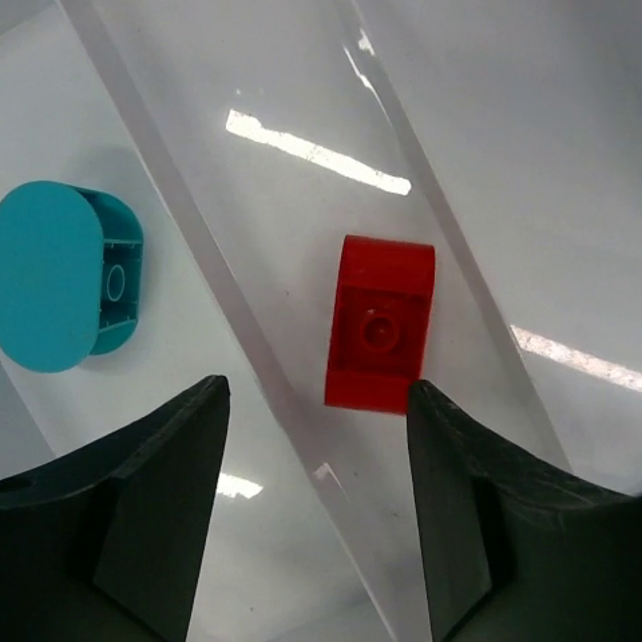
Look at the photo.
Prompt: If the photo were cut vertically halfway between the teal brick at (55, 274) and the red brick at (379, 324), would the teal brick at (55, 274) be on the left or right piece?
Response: Left

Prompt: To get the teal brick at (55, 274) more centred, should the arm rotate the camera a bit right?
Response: No

